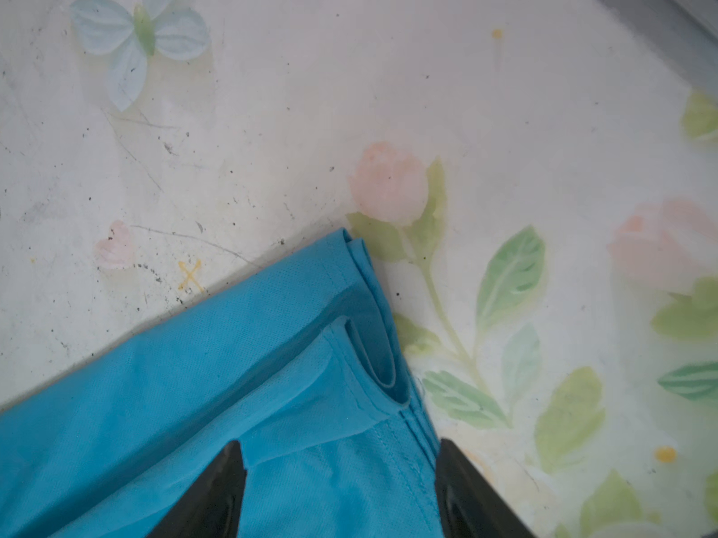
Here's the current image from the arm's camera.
From where this photo was taken, how far away is pixel <36, 156>?
A) 0.438 meters B) 0.221 meters C) 0.869 meters D) 1.721 meters
Answer:
B
So how far away from us is pixel <408, 225> in this picture?
A) 0.333 meters B) 0.173 meters
Answer:
B
How far away from the viewer does pixel <332, 162> sit?
A) 0.330 meters B) 0.179 meters C) 0.097 meters
Answer:
B
